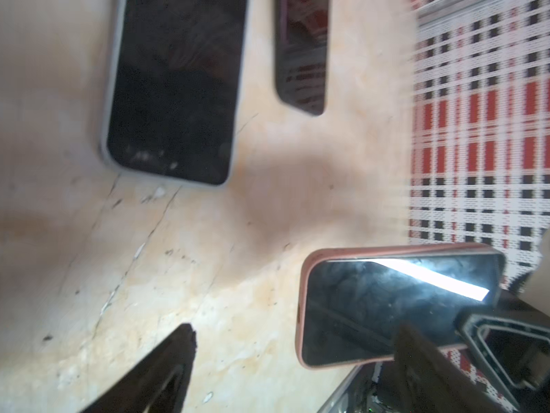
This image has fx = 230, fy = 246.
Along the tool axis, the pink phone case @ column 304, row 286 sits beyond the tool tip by 4.1 centimeters.
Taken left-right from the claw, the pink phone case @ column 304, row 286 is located 0.7 centimeters to the right.
